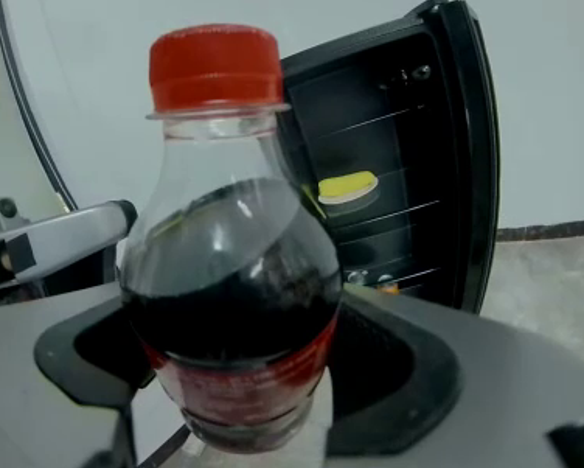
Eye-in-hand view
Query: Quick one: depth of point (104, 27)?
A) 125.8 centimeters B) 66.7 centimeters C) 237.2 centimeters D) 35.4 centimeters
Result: D
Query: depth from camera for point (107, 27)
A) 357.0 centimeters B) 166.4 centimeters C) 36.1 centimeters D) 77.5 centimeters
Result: C
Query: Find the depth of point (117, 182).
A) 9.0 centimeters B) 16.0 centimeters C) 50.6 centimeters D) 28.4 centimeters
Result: C
